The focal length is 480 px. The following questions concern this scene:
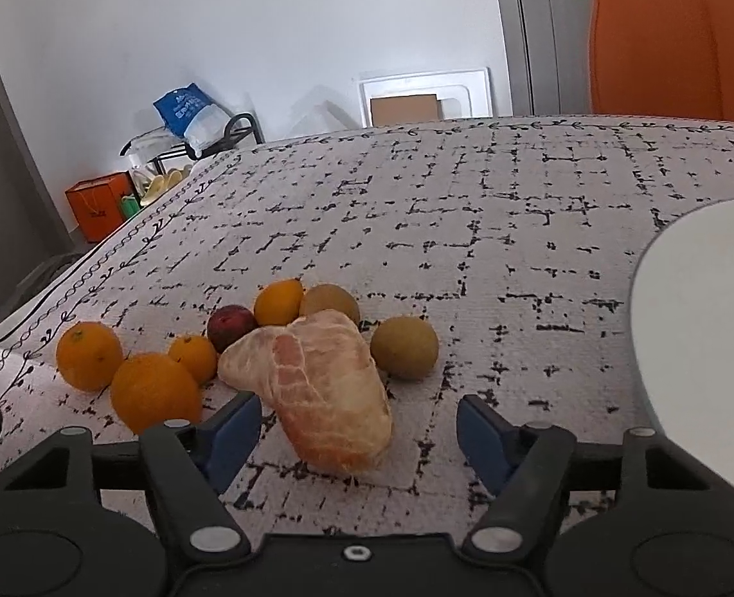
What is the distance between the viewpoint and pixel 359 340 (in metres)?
0.180

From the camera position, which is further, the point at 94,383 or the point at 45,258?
the point at 45,258

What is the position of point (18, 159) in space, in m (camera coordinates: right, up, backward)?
(-1.912, 0.755, -2.045)

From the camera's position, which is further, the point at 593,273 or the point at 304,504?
the point at 593,273

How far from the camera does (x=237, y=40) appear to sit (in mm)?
1631

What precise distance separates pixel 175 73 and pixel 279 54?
0.507 metres

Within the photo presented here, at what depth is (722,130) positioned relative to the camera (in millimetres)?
326

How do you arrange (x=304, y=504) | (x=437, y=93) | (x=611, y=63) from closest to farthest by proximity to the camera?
(x=304, y=504), (x=611, y=63), (x=437, y=93)

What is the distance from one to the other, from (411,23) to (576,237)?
1495 mm

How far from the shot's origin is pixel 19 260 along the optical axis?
215.4 cm

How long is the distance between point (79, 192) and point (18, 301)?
67.1cm

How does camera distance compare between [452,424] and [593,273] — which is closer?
[452,424]

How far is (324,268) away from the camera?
26.7 cm

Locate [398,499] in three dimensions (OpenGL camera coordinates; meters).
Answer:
(0.011, -0.068, -0.153)

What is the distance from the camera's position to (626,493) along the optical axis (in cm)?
6.5

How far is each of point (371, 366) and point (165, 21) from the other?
6.692ft

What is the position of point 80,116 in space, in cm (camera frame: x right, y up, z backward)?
(-145.9, 92.1, -199.7)

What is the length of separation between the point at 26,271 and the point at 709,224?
2906mm

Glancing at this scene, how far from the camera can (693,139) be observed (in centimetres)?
32.1

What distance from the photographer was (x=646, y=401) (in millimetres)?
117

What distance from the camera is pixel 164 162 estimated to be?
196.9 cm

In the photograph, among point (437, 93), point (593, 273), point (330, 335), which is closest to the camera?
point (330, 335)

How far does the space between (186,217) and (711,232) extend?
1.253ft
